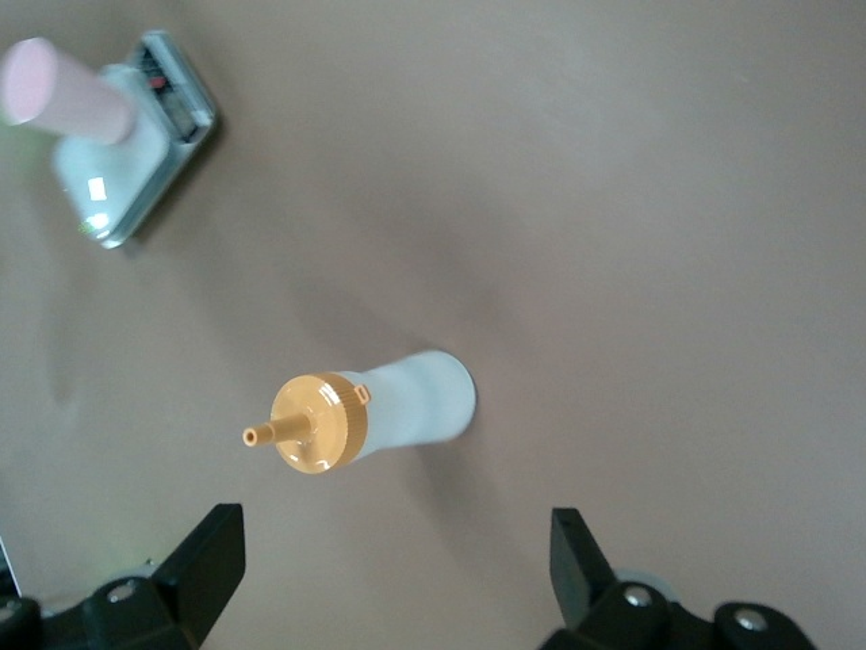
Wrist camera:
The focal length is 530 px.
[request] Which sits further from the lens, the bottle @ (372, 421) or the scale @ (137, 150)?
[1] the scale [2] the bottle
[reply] [1]
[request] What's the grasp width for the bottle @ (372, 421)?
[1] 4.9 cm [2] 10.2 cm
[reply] [1]
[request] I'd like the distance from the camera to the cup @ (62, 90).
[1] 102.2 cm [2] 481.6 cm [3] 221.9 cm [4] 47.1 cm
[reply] [4]
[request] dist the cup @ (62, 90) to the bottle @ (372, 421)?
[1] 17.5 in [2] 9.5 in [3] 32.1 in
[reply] [1]
